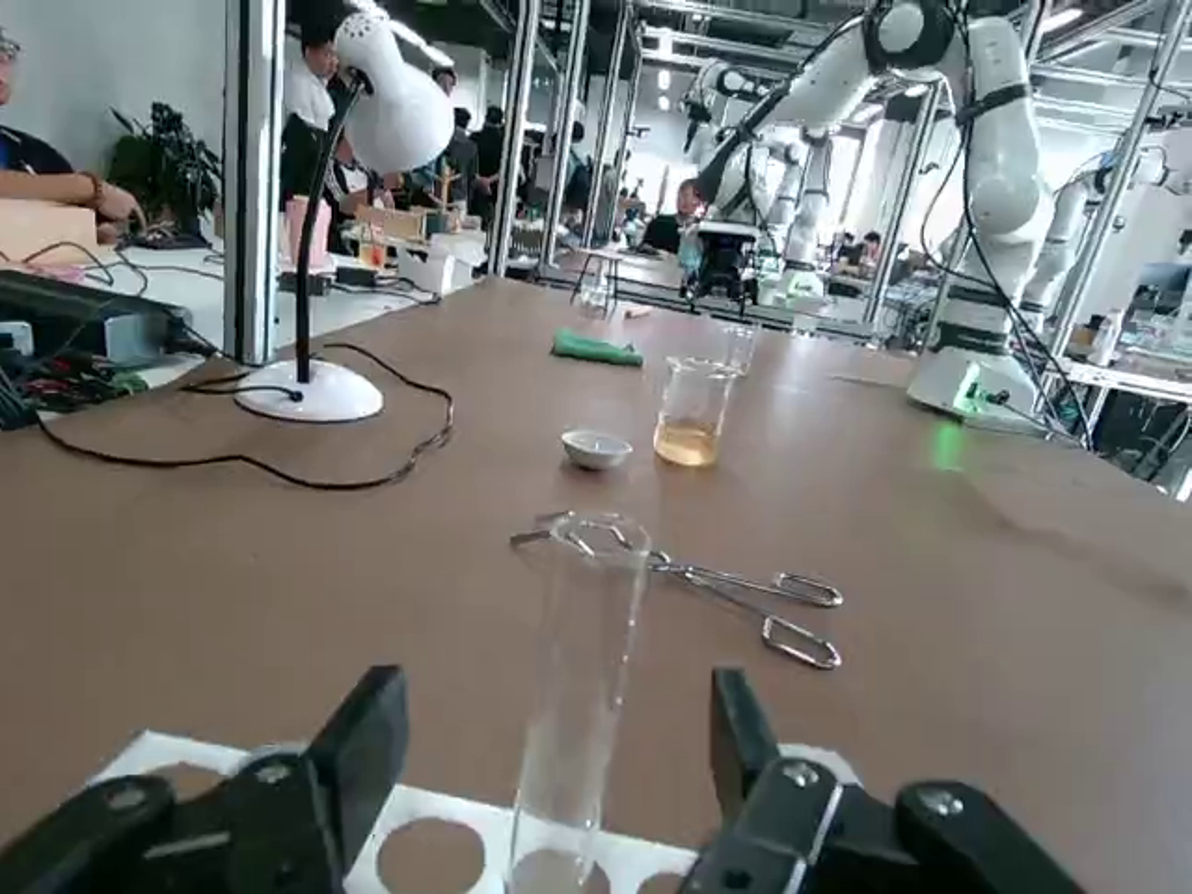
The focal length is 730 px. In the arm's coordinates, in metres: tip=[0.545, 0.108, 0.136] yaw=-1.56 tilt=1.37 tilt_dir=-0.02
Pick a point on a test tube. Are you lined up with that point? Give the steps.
Test tube: at (576, 729)
Spot straight below the gripper: (560, 691)
Gap right in the picture ~ 0.003 m
Gap up in the picture ~ -0.022 m
Picture right, in the arm's axes = (cos(yaw), sin(yaw)) = (cos(-1.56), sin(-1.56)) = (0.011, -1.000)
Picture up, in the arm's axes = (-sin(yaw), cos(yaw)) = (1.000, 0.011)
Move = gap right * picture right + gap up * picture up = 0.003 * (0.011, -1.000) + (-0.022) * (1.000, 0.011) = (-0.022, -0.003) m
Target = tip + move = (0.545, 0.108) + (-0.022, -0.003) = (0.523, 0.105) m
Distance to move = sqrt((-0.022)**2 + (-0.003)**2) = 0.022 m
Lined up (within 0.02 m)? 0.022 >= 0.02, so no
